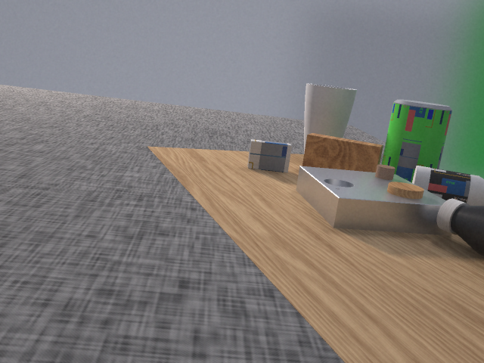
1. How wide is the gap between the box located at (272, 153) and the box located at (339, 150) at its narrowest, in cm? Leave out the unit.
3
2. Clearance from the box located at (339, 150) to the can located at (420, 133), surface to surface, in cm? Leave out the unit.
1
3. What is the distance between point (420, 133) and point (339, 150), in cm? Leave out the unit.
10
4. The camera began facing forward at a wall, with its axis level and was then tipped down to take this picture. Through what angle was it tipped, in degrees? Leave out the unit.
14
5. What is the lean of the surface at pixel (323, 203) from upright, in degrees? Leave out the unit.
0
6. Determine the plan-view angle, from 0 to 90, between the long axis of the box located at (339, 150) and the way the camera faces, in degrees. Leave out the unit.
69
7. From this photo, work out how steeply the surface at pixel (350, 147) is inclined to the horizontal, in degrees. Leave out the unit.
90
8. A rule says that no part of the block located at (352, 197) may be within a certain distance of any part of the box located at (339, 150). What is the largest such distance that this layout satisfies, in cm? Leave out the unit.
6
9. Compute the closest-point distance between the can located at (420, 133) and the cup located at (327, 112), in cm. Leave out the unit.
8
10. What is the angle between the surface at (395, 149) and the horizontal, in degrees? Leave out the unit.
90
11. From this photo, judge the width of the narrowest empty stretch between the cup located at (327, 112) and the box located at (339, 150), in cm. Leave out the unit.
7
